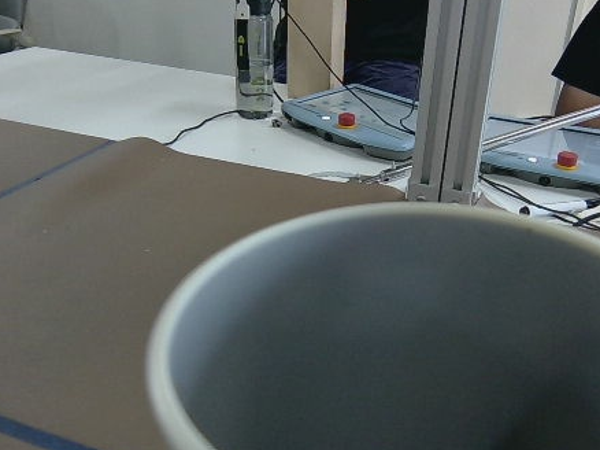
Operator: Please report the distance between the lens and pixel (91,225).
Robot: 58.1 cm
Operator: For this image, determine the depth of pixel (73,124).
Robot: 113.1 cm
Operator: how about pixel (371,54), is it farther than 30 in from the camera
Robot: yes
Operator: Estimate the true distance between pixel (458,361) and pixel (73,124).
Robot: 111.1 cm
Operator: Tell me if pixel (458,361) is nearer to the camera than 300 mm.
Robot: yes
